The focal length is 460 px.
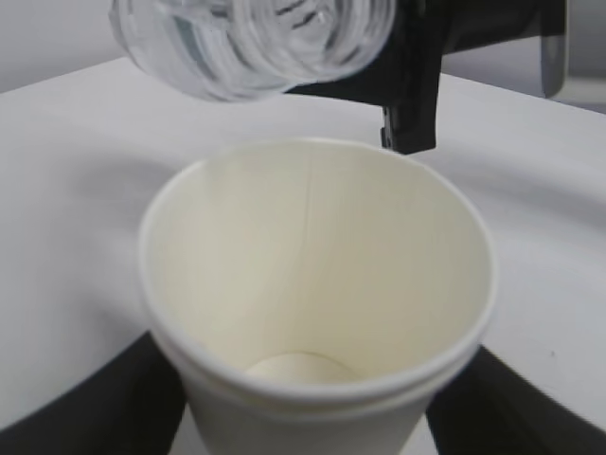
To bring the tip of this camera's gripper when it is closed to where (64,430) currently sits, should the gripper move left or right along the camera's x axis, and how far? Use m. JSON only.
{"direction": "left", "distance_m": 0.037}

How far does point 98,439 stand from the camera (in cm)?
6.9

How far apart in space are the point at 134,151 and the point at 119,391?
27.7cm

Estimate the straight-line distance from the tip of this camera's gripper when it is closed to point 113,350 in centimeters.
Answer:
10.9

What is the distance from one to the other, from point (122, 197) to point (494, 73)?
530 millimetres

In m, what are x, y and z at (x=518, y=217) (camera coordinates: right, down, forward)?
(0.147, 0.004, 0.320)

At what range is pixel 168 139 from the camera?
13.97 inches

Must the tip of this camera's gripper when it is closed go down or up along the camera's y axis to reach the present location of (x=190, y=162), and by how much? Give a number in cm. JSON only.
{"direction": "up", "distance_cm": 6.7}

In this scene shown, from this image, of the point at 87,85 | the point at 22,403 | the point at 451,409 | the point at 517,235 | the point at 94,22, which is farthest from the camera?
the point at 94,22

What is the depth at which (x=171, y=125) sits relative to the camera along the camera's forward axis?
0.376 metres

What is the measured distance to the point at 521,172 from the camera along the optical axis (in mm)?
383

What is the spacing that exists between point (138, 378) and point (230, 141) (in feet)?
0.961

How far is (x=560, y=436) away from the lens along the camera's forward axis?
7.1 cm

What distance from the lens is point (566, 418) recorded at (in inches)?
3.02

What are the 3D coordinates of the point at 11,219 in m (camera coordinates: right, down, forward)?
(-0.157, 0.004, 0.253)

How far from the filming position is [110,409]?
7.6 cm

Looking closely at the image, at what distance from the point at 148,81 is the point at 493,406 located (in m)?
0.445

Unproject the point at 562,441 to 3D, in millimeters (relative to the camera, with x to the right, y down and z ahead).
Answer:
(39, 34, 70)

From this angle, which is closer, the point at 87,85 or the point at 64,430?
the point at 64,430

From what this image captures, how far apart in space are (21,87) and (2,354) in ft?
1.066

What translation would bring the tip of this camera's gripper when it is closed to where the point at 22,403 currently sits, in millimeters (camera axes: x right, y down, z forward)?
(-102, 36, 47)

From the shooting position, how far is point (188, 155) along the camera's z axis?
33.7 cm

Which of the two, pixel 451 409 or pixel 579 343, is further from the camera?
pixel 579 343

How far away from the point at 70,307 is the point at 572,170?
0.391 meters

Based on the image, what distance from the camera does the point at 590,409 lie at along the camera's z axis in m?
0.194

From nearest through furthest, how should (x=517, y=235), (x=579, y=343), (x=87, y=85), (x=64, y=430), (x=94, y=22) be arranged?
(x=64, y=430) → (x=579, y=343) → (x=517, y=235) → (x=87, y=85) → (x=94, y=22)

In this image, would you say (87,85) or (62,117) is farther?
(87,85)
